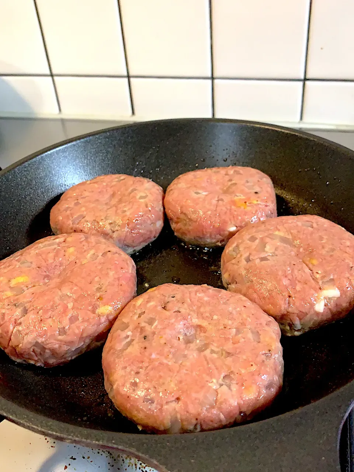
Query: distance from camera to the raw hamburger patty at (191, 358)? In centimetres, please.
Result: about 32.8 centimetres
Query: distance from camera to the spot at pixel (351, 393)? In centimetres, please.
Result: about 30.0 centimetres
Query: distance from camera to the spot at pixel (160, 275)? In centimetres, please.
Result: about 40.4 centimetres
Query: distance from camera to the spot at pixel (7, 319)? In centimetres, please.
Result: about 35.1 centimetres
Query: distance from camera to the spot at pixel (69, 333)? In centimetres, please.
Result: about 34.8 centimetres
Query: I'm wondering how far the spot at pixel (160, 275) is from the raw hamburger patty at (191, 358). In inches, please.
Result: about 3.4 inches
